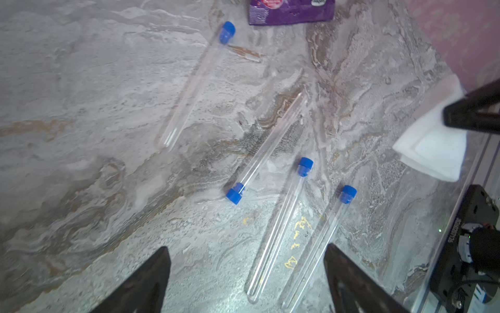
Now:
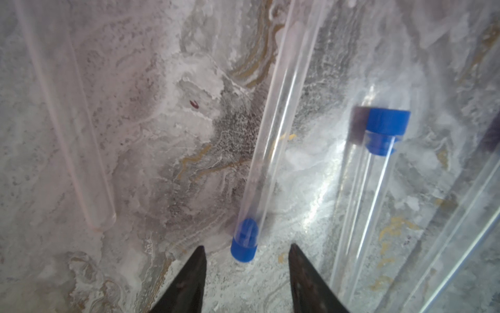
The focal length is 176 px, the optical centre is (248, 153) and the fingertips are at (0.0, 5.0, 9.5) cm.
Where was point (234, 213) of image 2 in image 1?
[232, 180]
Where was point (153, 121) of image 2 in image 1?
[220, 119]
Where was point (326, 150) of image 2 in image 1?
[283, 168]
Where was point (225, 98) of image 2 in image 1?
[252, 127]
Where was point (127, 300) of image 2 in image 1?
[121, 217]
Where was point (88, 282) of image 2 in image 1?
[102, 188]
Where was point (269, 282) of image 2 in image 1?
[231, 238]
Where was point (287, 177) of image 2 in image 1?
[264, 173]
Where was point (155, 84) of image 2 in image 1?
[229, 107]
